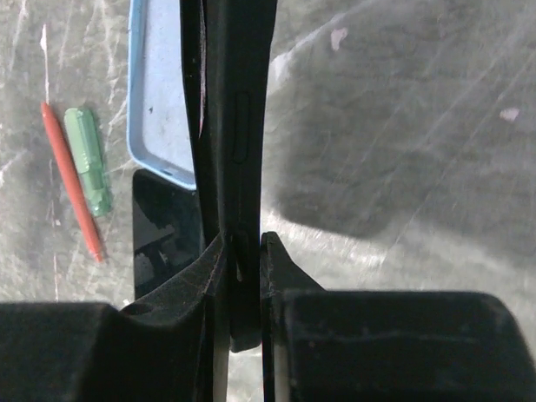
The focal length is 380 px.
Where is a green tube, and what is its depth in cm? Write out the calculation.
Position in the image: (80, 124)
Endpoints: (76, 108), (101, 215)
Size in the image = sqrt((101 - 76)^2 + (215 - 108)^2) = 110 px
Physical size ≈ 8.4 cm
Depth = focal length * physical size / size in the image = 380 * 8.4 / 110 = 29.0 cm
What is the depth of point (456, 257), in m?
0.158
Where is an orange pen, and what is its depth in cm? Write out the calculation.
Position in the image: (62, 154)
Endpoints: (44, 101), (98, 262)
Size in the image = sqrt((98 - 44)^2 + (262 - 101)^2) = 170 px
Physical size ≈ 14.3 cm
Depth = focal length * physical size / size in the image = 380 * 14.3 / 170 = 32.0 cm
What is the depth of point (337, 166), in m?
0.181
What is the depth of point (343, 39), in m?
0.166
